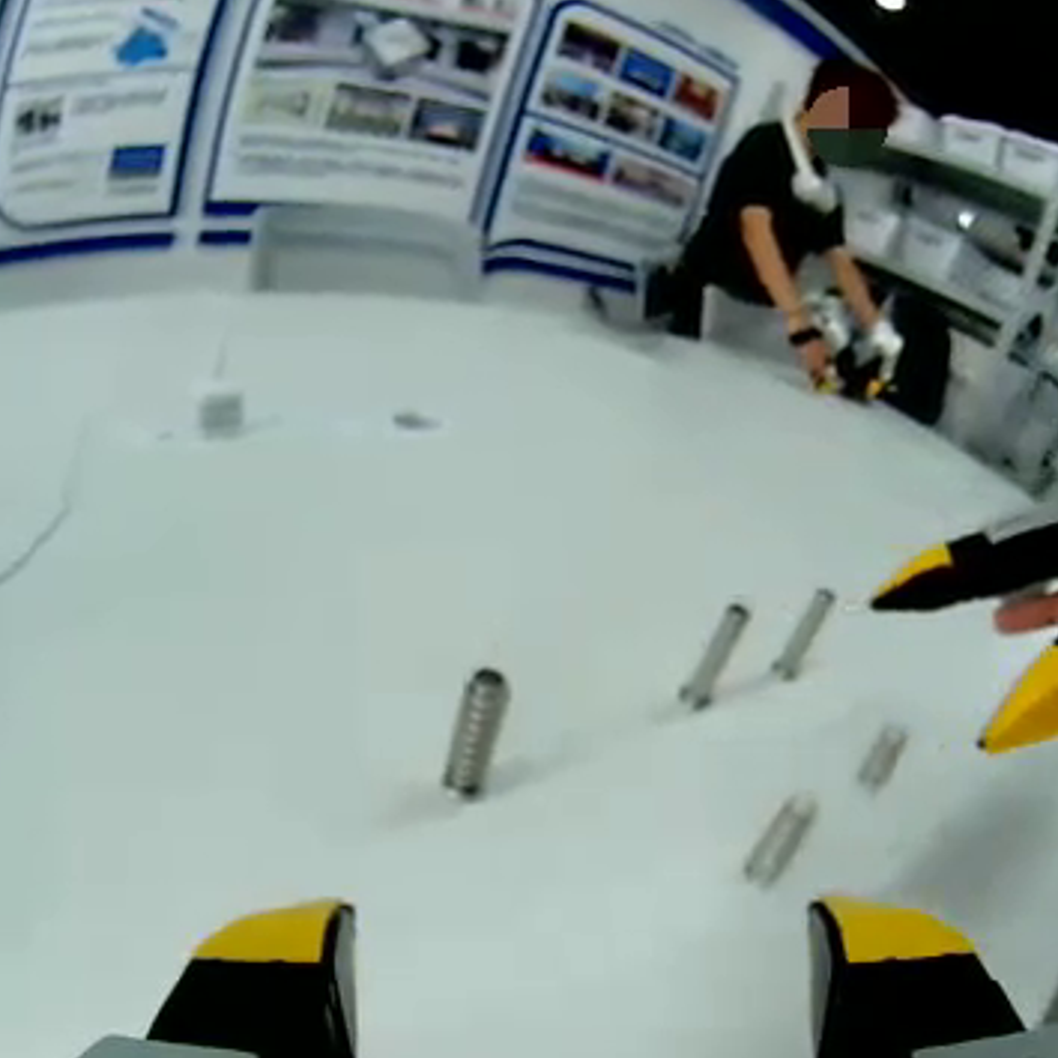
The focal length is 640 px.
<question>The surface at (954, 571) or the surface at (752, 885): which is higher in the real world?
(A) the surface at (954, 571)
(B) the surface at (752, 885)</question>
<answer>A</answer>
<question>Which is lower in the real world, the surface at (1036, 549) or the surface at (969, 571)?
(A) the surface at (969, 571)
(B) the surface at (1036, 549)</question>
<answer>A</answer>
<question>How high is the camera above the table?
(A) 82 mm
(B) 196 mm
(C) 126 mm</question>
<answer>B</answer>
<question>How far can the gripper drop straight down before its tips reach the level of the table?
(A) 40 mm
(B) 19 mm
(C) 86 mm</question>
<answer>C</answer>
